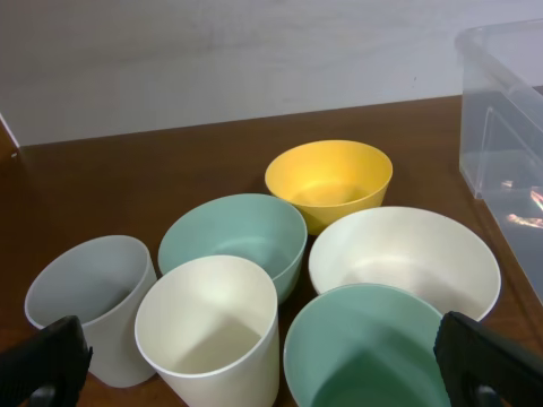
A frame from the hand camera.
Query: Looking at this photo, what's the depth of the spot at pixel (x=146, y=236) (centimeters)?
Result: 39.0
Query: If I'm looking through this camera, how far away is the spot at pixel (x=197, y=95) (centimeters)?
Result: 59.1
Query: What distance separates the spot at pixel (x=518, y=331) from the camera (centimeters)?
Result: 24.2
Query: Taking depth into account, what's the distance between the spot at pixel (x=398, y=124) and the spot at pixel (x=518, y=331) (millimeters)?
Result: 333
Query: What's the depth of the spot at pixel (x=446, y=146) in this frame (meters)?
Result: 0.445
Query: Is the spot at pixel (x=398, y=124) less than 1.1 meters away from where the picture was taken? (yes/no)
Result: Yes
